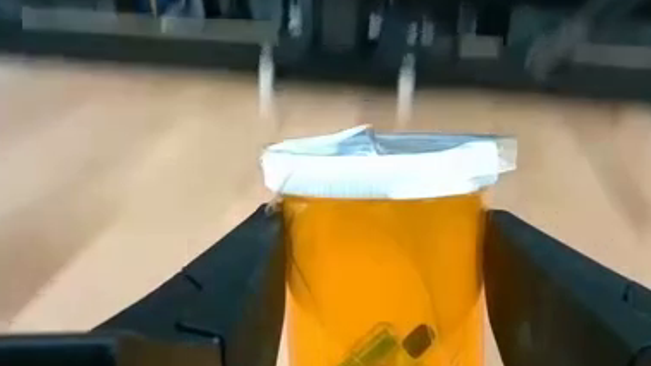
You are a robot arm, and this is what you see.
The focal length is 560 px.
Between the orange bottle seen at (385,308) and pixel (160,244), the more distant from the lens is pixel (160,244).
Judging by eye, pixel (143,150) is 32.2 centimetres from the camera.
The distance from the camera to pixel (122,155) is 31.5 centimetres.
Along the camera's viewing axis, pixel (457,177) is 9.4 centimetres out.
Straight-line distance, the orange bottle seen at (385,308) to pixel (122,155): 25.4 centimetres.
From the lens, pixel (550,291) is about 7.8 centimetres away.
